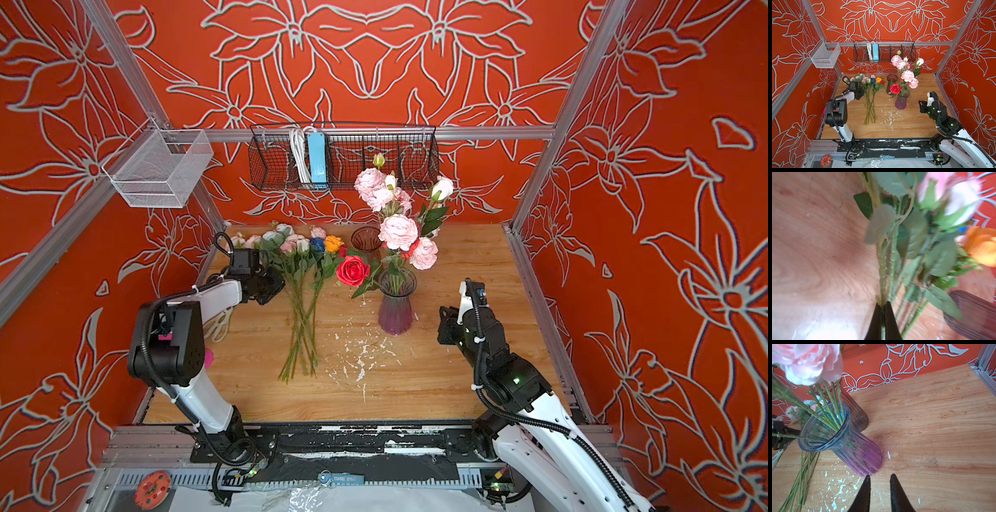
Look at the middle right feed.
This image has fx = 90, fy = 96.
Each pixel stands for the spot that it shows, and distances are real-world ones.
The distance separating point (866, 271) and point (778, 328) is roughly 99 millimetres.
Between point (942, 274) and point (968, 182), the lens is nearest to point (968, 182).
Along the camera's viewing axis, the orange rose at (987, 246) is 142 millimetres out.
In this image, the depth of point (931, 273) is roughly 163 millimetres.
The distance from the camera to point (866, 271) is 136 millimetres.
The picture puts point (776, 256) at a depth of 87 millimetres.
From the viewpoint of this photo, point (884, 319) is 79 millimetres away.
